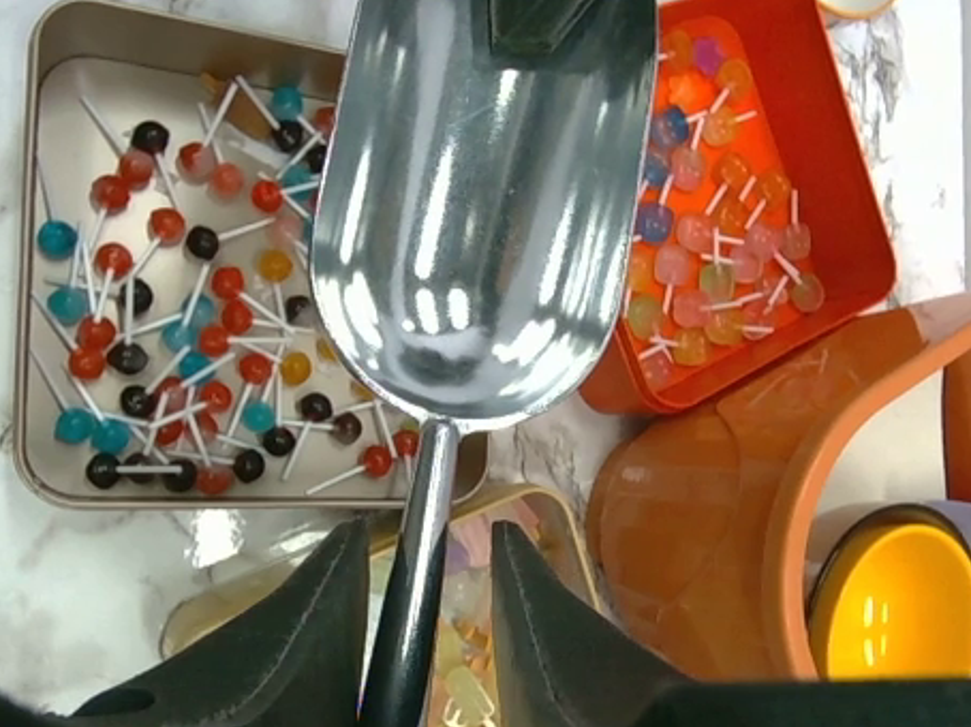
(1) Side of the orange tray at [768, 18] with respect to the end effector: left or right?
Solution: For the orange tray, it's right.
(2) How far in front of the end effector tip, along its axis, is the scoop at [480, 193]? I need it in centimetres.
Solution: About 6.2 centimetres.
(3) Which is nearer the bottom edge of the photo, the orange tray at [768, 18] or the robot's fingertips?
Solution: The robot's fingertips are nearer the bottom of the photo than the orange tray at [768, 18].
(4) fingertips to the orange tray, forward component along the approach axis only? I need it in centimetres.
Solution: 38.4 centimetres ahead.
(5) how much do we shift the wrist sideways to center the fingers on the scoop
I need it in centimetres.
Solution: Should be 1.0 centimetres right.
